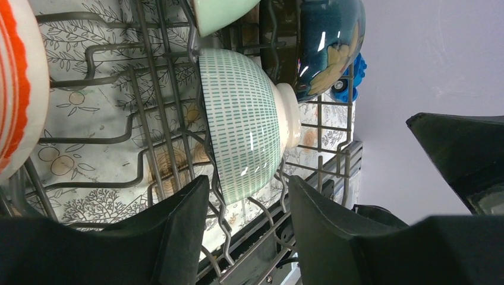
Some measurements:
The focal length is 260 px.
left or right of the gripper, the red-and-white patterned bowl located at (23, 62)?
left
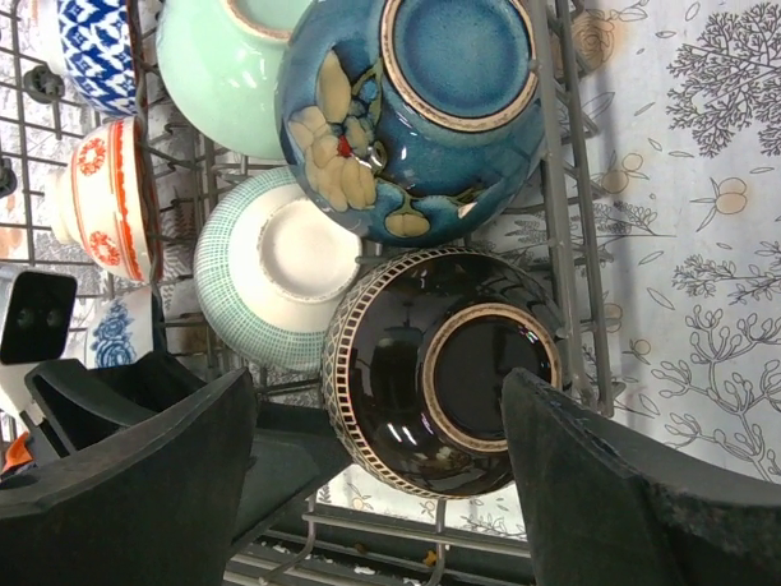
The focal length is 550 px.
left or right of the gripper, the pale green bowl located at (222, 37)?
left
